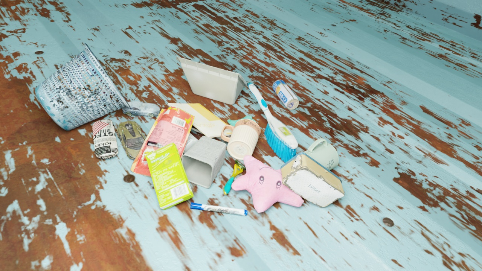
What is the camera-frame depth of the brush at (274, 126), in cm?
112.2
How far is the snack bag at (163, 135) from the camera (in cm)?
96.9
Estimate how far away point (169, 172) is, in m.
0.875
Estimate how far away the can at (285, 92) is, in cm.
131.1
